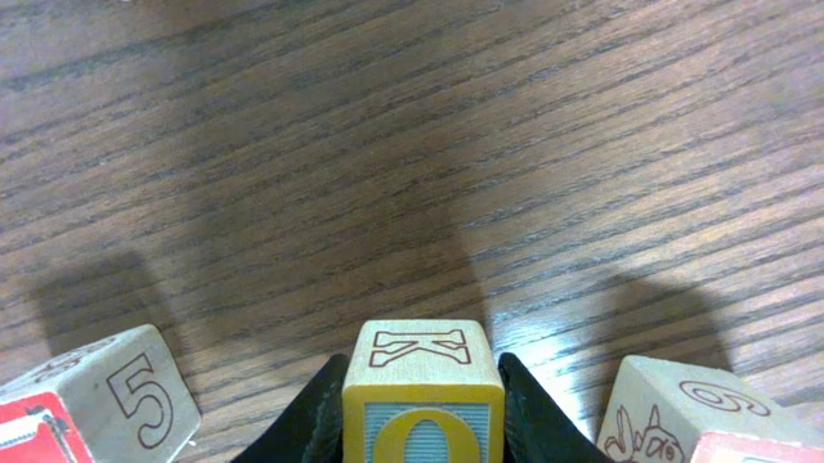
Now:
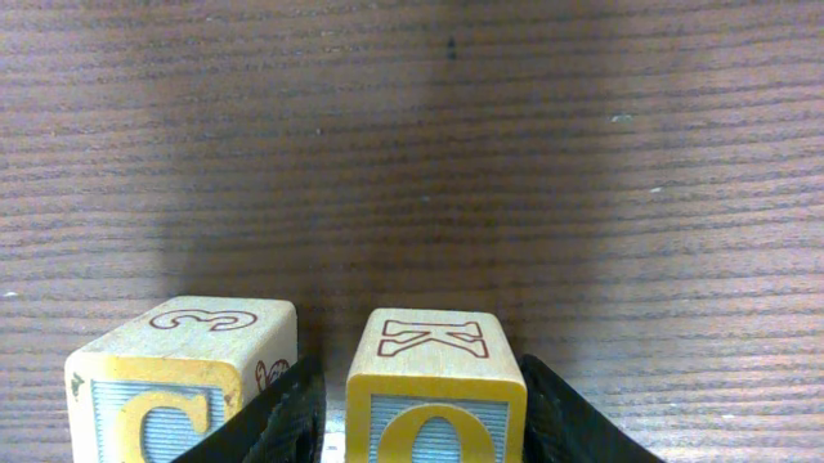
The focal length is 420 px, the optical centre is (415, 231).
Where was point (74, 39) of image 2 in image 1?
out of view
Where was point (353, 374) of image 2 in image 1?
moved
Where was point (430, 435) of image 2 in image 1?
moved
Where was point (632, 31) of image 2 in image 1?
out of view
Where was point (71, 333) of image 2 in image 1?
out of view
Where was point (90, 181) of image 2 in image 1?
out of view
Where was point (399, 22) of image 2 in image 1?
out of view
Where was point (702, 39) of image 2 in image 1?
out of view
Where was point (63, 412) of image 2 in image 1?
out of view
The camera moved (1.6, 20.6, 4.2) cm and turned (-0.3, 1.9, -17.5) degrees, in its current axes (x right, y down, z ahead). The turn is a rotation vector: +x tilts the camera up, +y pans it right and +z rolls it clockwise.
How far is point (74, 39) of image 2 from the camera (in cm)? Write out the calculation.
Same point in image 1: out of view, so can't triangulate
Depth by eye ≈ 8.8 cm
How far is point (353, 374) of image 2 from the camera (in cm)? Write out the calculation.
Same point in image 1: it moved, so can't triangulate
Depth by eye ≈ 6.9 cm
